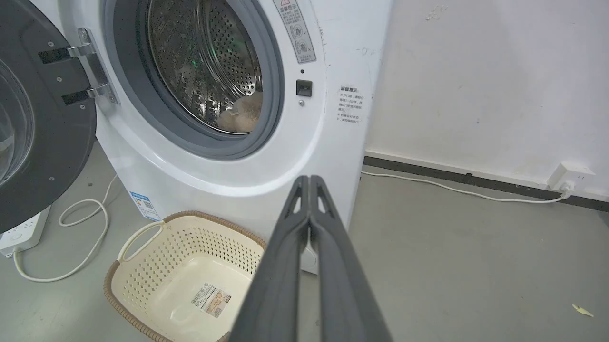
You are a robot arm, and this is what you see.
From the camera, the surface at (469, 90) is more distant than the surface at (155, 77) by 20.7 cm.
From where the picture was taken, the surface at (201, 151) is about 47.6 cm away.
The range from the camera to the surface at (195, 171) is 52.1 cm.
